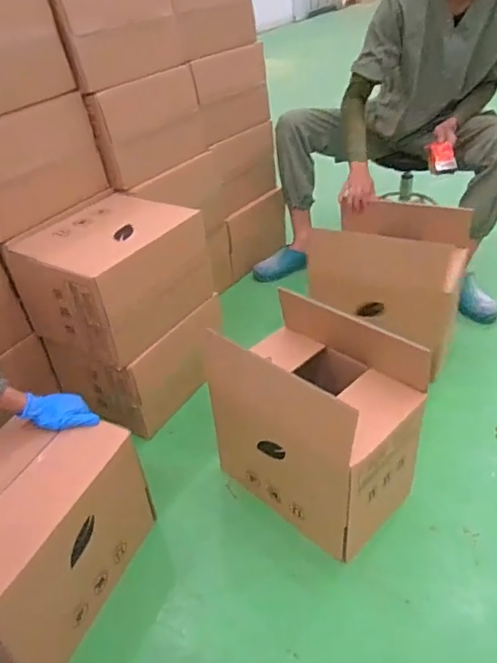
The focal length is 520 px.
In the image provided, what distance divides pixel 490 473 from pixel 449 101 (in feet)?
3.646

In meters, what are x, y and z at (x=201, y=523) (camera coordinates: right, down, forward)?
(-0.104, 0.424, 1.136)

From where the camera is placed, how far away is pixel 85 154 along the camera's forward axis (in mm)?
1361

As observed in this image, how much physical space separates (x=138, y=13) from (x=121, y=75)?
0.225m

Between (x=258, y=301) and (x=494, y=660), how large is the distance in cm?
136.3

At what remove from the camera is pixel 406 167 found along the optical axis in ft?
6.410

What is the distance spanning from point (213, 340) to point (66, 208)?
2.191 ft

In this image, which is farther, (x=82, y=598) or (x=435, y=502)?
(x=435, y=502)

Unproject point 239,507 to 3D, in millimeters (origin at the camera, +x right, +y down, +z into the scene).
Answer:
(-19, 394, 1154)

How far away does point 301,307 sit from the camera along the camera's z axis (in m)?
1.128

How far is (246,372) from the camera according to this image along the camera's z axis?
0.954 m

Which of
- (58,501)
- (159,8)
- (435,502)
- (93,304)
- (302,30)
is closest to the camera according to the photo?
(58,501)

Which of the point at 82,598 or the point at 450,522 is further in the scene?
the point at 450,522

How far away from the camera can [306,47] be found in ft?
7.478

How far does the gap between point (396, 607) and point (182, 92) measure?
144.0cm

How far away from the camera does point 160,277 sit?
4.023 ft

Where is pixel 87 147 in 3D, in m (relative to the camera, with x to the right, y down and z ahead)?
(-0.424, -0.485, 1.358)

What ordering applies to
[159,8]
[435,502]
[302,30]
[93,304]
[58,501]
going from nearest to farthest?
[58,501]
[93,304]
[435,502]
[159,8]
[302,30]

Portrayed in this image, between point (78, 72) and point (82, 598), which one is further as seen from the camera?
point (78, 72)

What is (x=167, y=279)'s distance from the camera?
124.8 centimetres

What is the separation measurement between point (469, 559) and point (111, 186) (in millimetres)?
1257

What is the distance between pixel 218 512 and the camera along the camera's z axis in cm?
115.0

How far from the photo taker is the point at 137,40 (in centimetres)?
138.4
